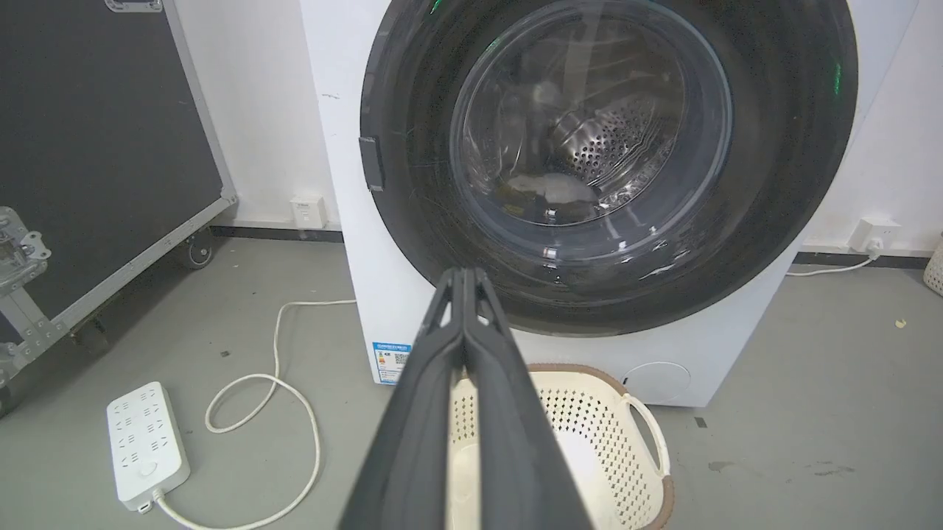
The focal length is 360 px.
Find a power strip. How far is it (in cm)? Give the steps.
Location: (149, 458)
Edges: (112, 458), (179, 438)
Size in pixels = sqrt((179 - 112)^2 + (458 - 438)^2) = 70 px
Actual size: about 11.0 cm
Distance = focal length * actual size / size in pixels = 360 * 11.0 / 70 = 56.6 cm
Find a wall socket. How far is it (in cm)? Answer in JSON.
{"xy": [863, 238], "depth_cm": 97.4}
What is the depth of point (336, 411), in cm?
67.5
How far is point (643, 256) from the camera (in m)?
0.447
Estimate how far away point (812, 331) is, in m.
0.823
